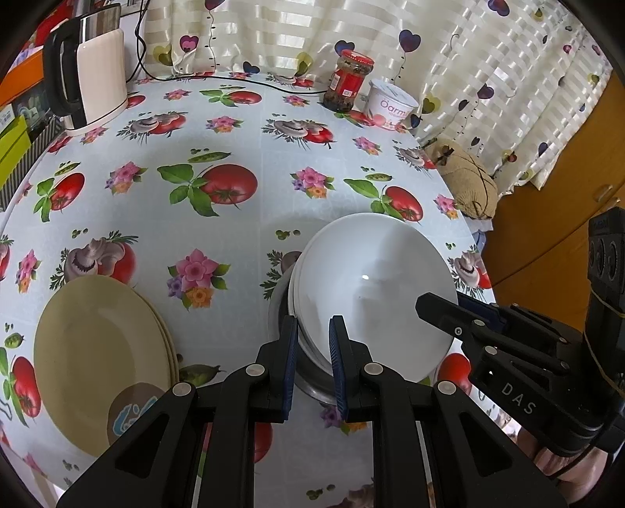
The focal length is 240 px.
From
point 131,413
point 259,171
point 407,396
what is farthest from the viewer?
point 259,171

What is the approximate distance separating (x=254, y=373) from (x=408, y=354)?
0.376 feet

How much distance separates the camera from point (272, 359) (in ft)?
0.281

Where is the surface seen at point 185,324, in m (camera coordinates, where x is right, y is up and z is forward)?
(-0.105, -0.052, 0.177)

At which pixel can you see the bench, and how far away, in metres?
(242, 234), 0.231 metres

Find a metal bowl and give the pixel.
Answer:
[281,312]

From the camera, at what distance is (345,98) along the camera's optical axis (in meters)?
0.392

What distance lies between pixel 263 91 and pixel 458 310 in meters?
0.506

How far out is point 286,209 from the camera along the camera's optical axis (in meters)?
0.261

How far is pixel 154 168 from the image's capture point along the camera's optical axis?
237 mm

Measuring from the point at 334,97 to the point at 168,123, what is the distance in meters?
0.313

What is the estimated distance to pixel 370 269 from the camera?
0.178m

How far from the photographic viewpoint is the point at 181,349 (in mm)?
166

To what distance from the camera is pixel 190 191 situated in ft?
0.777

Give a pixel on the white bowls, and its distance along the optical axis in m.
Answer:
(374, 289), 0.179 m

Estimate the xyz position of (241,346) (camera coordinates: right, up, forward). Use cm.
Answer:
(-5.6, -6.9, 18.4)

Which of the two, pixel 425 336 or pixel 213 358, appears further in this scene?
pixel 213 358

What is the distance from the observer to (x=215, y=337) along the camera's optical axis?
18.0 cm

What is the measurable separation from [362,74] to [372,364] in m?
0.475

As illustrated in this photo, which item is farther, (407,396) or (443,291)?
(443,291)
